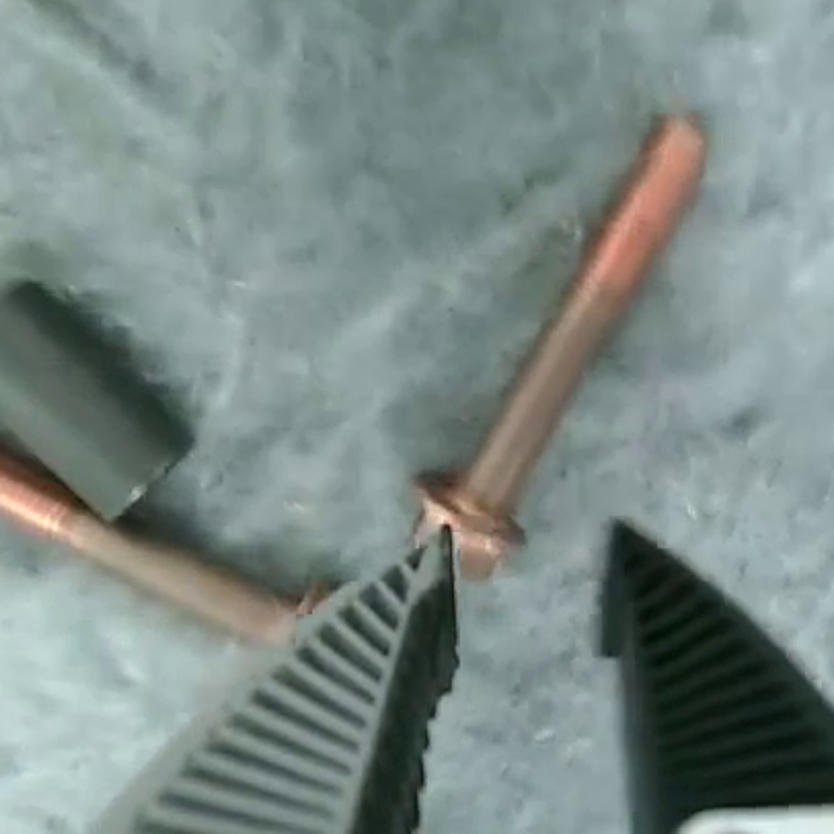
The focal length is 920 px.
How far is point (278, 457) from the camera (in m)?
0.147
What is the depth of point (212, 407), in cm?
14.5
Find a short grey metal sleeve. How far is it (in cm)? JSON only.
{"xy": [56, 391], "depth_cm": 13.9}
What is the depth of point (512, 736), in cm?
16.1
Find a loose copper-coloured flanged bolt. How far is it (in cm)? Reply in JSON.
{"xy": [572, 346], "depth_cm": 13.8}
